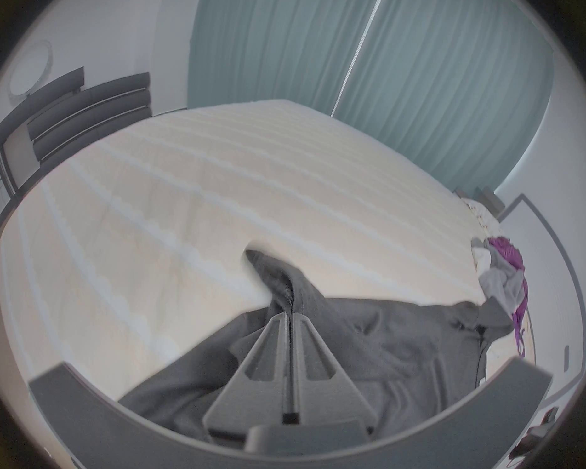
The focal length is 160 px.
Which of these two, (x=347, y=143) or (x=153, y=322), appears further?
(x=347, y=143)

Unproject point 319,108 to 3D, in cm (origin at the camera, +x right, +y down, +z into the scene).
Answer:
(21.9, -104.1, 113.3)

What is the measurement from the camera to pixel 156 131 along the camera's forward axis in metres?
0.266

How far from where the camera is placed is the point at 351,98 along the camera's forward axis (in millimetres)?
987

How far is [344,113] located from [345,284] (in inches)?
55.66

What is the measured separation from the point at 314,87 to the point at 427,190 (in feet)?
3.833

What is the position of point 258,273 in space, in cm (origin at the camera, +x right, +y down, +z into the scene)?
(-3.2, 3.6, 14.7)

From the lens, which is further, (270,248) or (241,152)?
(241,152)

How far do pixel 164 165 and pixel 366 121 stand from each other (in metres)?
1.400

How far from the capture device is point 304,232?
20.0cm

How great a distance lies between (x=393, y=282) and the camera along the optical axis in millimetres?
192

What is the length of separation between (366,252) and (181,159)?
0.325m

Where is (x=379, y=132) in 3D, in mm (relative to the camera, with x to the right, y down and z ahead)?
(692, -814, 1075)

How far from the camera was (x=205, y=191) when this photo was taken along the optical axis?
0.195m

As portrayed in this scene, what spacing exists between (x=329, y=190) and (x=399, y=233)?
0.504 ft

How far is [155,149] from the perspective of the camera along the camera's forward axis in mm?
224

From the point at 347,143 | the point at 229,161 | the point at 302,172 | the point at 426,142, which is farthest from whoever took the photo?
the point at 426,142

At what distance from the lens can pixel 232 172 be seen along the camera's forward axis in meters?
0.236

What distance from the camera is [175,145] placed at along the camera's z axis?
247 millimetres

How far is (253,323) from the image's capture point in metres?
0.119

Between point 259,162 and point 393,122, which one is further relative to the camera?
point 393,122

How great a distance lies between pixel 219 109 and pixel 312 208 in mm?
547

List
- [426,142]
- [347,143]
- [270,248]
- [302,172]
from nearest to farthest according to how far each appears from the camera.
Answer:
[270,248] → [302,172] → [347,143] → [426,142]
